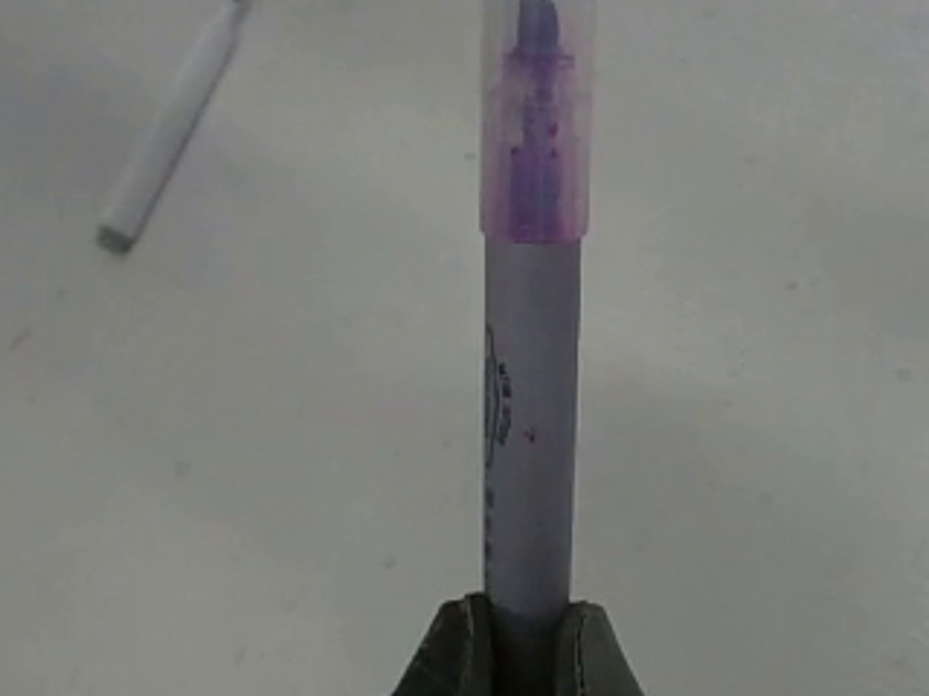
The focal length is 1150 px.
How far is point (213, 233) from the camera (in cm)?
40.8
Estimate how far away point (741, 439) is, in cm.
32.9
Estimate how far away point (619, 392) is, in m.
0.344
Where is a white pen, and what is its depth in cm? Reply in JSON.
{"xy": [140, 184], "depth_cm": 41.7}
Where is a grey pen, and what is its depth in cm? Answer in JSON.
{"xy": [526, 355], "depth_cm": 12.7}
